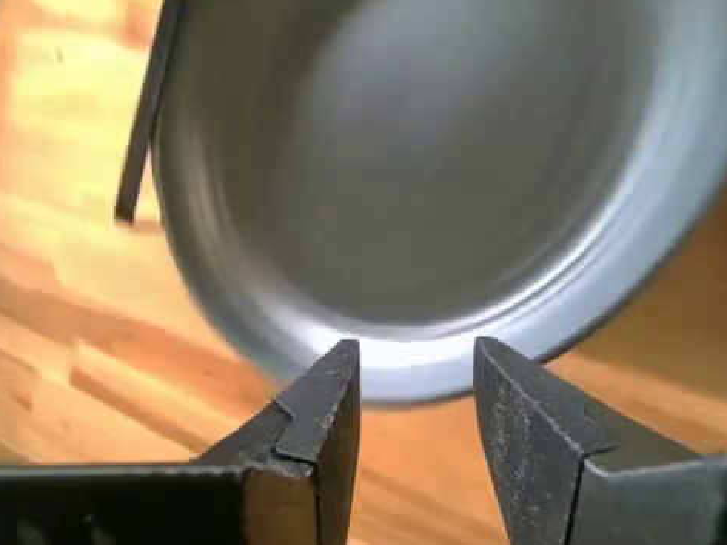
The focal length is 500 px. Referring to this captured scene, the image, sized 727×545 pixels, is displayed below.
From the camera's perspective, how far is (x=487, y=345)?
0.325 feet

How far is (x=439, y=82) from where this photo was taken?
0.19 metres

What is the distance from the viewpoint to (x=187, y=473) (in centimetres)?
3.4

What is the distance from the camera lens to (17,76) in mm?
503

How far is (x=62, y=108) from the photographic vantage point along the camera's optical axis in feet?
1.57

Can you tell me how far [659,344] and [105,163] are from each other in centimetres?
46.4

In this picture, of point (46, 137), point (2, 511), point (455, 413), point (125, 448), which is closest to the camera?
point (2, 511)

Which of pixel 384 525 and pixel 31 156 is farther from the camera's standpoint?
pixel 31 156

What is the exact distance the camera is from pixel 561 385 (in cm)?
7.9

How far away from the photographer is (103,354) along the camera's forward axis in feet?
1.49

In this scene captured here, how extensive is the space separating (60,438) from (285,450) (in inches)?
20.13

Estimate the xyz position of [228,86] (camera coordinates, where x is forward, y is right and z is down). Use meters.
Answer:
(0.205, -0.055, -0.076)

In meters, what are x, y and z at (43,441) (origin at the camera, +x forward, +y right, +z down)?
(0.479, -0.305, 0.161)

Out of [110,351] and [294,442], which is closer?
[294,442]

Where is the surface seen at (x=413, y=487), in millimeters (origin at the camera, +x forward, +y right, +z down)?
(345, 35, 149)

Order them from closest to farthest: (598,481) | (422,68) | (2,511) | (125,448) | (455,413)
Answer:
(2,511)
(598,481)
(422,68)
(455,413)
(125,448)

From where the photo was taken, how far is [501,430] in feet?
0.28

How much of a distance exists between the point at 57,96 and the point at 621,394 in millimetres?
543

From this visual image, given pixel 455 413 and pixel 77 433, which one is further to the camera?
pixel 77 433

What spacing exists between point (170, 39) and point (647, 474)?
21.6 cm

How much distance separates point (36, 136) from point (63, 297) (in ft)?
0.53

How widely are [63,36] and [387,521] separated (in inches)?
20.45

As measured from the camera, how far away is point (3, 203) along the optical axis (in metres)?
0.51
